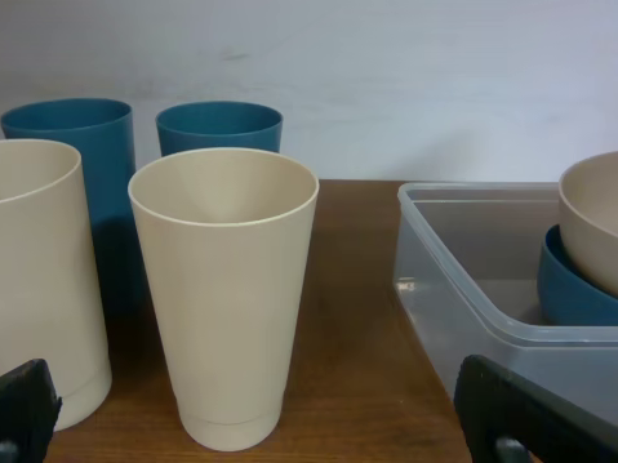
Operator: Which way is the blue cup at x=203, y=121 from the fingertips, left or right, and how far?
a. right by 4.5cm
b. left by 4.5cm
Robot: b
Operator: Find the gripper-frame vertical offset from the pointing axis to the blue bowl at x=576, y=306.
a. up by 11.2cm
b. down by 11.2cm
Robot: b
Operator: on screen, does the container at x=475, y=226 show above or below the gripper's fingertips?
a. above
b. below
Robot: a
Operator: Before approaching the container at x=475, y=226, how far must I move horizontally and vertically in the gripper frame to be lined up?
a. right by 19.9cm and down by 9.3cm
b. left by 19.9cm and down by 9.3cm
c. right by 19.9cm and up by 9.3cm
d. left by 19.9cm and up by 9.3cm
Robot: a
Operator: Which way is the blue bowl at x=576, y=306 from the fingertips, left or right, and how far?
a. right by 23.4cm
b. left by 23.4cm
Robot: a
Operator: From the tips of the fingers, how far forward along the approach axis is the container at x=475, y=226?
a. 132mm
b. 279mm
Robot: b
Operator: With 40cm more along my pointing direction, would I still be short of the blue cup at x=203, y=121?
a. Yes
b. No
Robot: b
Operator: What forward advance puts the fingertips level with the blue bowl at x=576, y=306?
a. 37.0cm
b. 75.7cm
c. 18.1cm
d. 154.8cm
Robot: c
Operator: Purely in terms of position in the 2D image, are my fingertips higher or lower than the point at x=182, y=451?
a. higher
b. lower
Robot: a
